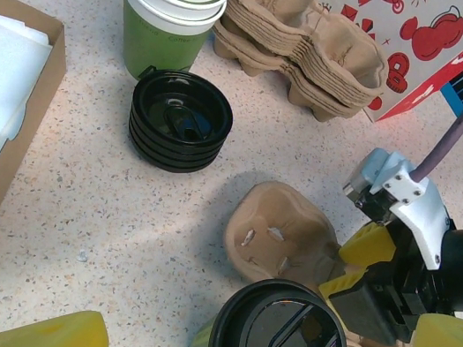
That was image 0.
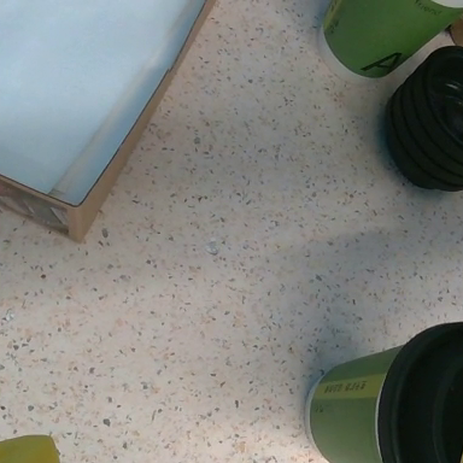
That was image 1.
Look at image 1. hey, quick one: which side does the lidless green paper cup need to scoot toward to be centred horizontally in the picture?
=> left
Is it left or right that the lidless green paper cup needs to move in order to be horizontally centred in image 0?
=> right
